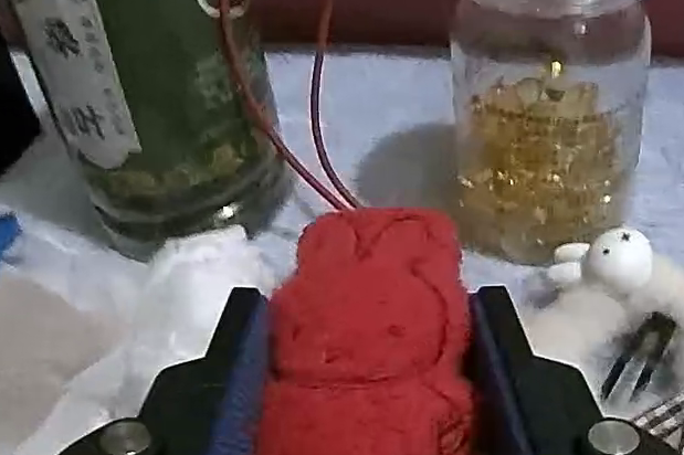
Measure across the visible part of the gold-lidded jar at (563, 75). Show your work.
Real span ≈ 4.1 cm
Opposite edges: (453, 75), (645, 75)
Span in the image = 645 - 453 = 192 px
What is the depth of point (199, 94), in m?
0.148
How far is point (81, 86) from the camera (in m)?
0.140
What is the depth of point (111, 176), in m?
0.155
